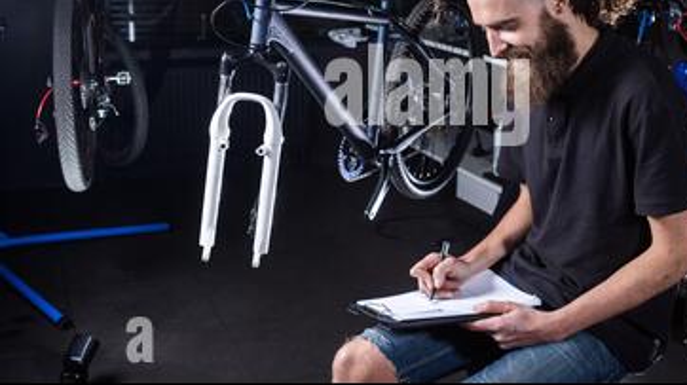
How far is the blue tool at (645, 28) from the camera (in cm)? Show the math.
Edges: (649, 9), (642, 43)
Physical span parallel to the image plane ≈ 13.2 cm
Span in pixels = sqrt((649 - 642)^2 + (43 - 9)^2) = 35 px
Focal length ≈ 840 px
Distance = focal length * physical span / span in pixels = 840 * 13.2 / 35 = 316.8 cm
